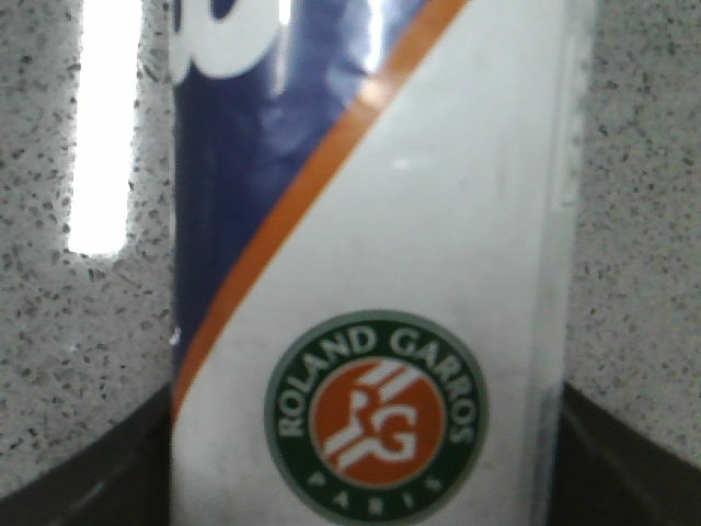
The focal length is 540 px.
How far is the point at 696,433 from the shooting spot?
0.606ft

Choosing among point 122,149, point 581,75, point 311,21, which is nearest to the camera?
point 311,21

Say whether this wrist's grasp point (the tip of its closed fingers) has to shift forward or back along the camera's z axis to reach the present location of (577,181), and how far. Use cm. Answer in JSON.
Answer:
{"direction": "forward", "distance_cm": 4.7}

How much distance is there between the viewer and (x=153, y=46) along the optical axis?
0.131 m

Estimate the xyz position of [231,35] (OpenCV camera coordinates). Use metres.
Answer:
(-0.014, -0.027, 0.068)

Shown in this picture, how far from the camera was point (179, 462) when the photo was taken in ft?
0.244

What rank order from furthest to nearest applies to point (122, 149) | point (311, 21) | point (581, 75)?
point (581, 75), point (122, 149), point (311, 21)

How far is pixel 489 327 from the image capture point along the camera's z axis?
7.1 centimetres

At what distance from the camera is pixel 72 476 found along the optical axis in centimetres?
7.1

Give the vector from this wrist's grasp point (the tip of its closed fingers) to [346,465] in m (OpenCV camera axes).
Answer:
(-0.003, -0.004, -0.047)

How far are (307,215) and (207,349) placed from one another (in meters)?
0.022

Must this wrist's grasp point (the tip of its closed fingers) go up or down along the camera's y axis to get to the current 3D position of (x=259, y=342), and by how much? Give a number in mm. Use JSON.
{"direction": "up", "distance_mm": 20}

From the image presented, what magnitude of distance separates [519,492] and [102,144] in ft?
0.380

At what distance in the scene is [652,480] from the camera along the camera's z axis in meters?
0.068

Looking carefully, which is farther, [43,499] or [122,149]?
[122,149]

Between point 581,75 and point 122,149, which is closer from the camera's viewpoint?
point 122,149

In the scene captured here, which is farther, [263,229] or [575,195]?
[575,195]

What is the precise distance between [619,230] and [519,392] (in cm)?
11.6

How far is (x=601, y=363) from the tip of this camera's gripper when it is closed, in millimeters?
96

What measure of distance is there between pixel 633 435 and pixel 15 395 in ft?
0.438

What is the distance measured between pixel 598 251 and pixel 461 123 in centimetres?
12.1

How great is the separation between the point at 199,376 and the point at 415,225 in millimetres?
35

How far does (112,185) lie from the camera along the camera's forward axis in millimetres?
132

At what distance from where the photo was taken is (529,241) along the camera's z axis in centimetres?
7.2

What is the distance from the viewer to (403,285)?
6.9 centimetres

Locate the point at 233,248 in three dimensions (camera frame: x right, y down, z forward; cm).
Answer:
(-1.5, 0.0, 6.9)

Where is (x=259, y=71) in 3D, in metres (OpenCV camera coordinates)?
(-0.011, -0.022, 0.067)
